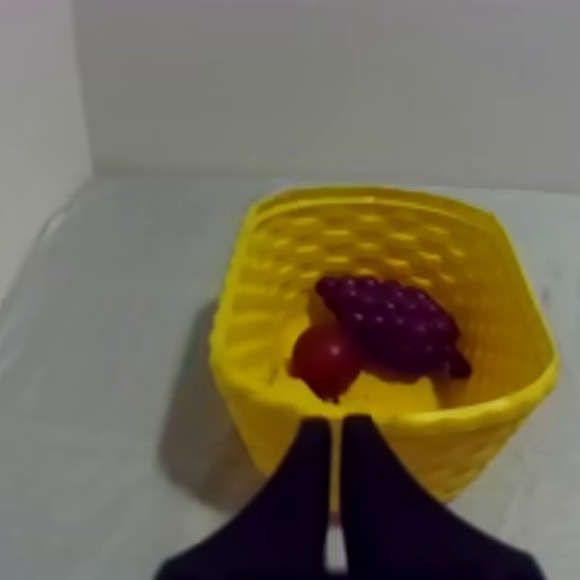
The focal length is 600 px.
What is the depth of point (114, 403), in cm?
42.7
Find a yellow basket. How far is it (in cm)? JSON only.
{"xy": [406, 236], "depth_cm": 46.4}
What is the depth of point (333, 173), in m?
0.713
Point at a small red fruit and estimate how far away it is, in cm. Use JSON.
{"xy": [327, 363], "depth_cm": 40.7}
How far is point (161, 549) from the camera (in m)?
0.327
